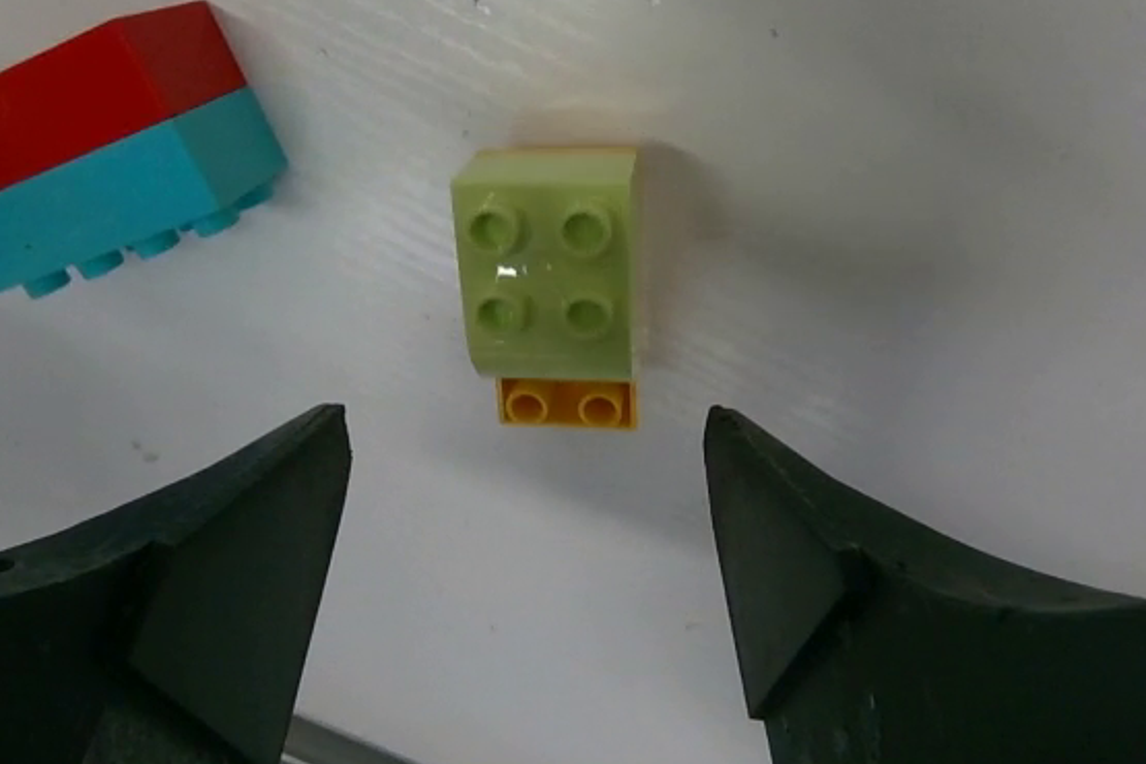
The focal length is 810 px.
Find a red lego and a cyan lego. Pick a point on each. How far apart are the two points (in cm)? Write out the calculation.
Red lego: at (135, 71), depth ≈ 14.8 cm
Cyan lego: at (191, 172), depth ≈ 15.5 cm
Difference across the image ≈ 1.9 cm
Depth difference = 15.5 - 14.8 = 0.7 cm
Total distance = √(difference across the image² + depth difference²) = √(1.9² + 0.7²) = 2.0 cm
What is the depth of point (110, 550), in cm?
8.2
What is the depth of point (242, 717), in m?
0.10
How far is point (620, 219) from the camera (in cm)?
14.1
